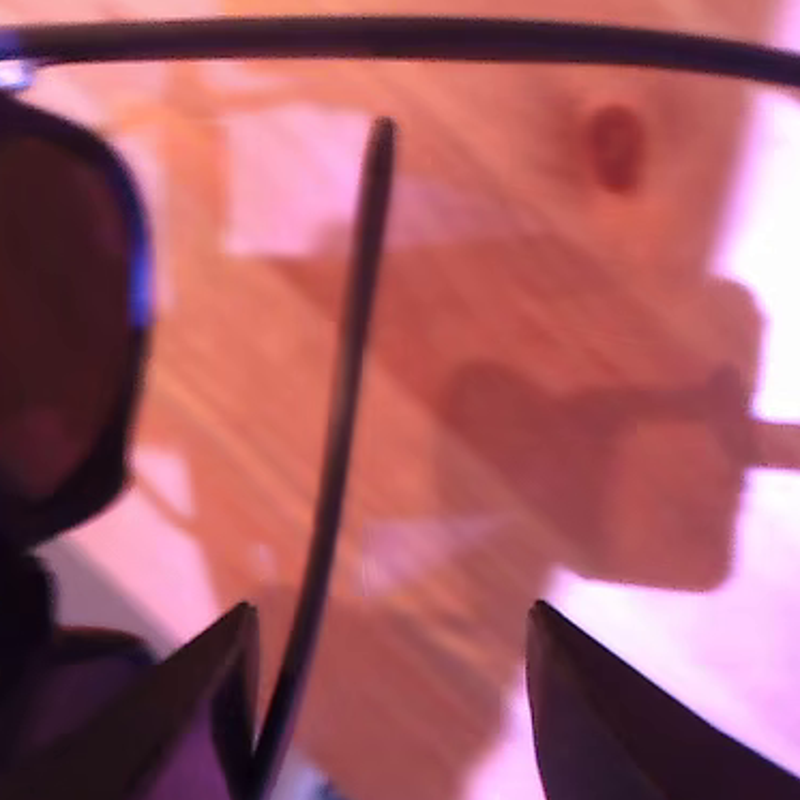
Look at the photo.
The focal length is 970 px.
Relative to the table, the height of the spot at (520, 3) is 0 mm.
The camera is 203 mm above the table.
